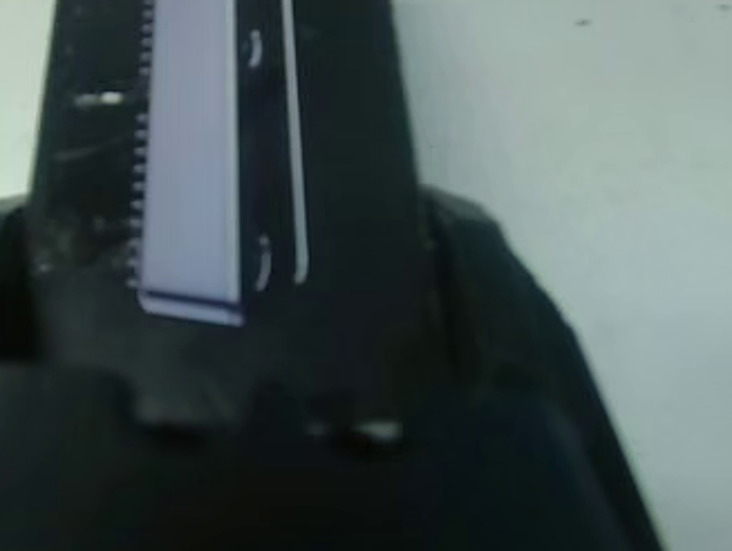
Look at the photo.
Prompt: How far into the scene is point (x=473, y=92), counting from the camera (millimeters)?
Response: Somewhere near 178 millimeters.

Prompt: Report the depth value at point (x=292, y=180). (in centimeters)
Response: About 9.5 centimeters.

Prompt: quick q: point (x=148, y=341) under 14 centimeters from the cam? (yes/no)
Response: yes

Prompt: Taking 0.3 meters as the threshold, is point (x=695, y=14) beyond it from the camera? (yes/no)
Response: no

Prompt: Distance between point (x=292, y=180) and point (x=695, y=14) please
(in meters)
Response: Best guess: 0.146 meters.

